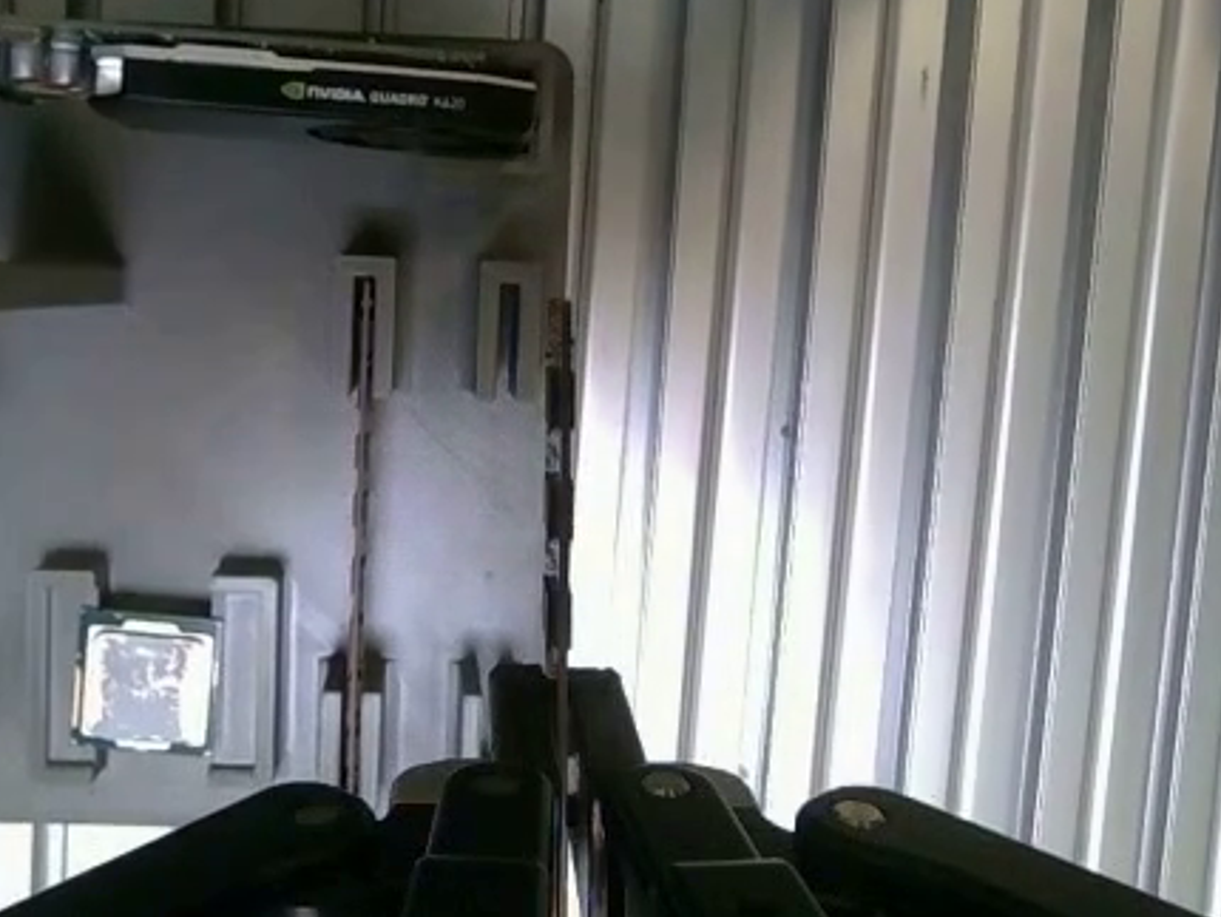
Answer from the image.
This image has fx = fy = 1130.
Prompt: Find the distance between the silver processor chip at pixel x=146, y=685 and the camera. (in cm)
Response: 29.1

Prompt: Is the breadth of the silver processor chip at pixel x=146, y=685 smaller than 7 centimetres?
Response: Yes.

